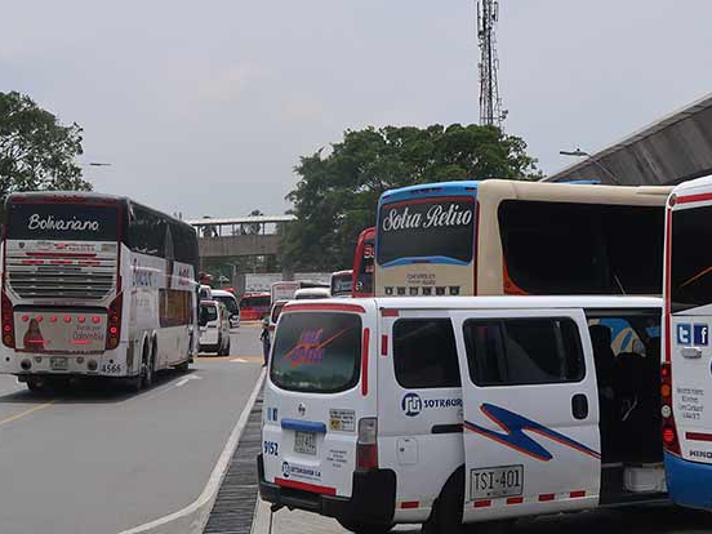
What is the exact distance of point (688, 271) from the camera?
10.3 meters

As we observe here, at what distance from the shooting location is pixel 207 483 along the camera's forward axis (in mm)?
16004

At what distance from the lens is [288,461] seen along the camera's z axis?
36.8ft

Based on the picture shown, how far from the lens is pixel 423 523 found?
36.0 feet

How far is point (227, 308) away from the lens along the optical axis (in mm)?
58866

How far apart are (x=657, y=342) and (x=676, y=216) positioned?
2.42 metres

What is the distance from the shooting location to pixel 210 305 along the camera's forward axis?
52.2 metres

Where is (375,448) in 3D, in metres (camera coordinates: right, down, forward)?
(0.15, 1.38, 10.50)

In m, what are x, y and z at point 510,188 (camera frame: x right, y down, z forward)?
(2.06, -1.04, 18.49)

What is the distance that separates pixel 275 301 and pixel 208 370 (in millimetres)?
17015

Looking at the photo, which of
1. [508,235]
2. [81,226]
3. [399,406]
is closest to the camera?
[399,406]

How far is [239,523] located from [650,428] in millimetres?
3944

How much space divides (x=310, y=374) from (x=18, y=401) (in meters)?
18.0

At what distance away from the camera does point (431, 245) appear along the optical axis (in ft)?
62.3

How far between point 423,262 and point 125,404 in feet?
35.0

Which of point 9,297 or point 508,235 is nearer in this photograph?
point 508,235

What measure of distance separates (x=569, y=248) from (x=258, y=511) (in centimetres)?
712

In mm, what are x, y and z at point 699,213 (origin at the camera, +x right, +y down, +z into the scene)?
(2536, -394, 10191)

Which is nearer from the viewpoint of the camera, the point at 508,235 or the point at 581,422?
the point at 581,422

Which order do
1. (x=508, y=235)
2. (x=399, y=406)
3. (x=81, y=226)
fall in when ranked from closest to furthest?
(x=399, y=406) < (x=508, y=235) < (x=81, y=226)

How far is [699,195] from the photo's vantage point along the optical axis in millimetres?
10226

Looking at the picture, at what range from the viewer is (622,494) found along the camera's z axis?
1177cm

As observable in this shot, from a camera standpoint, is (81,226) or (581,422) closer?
(581,422)
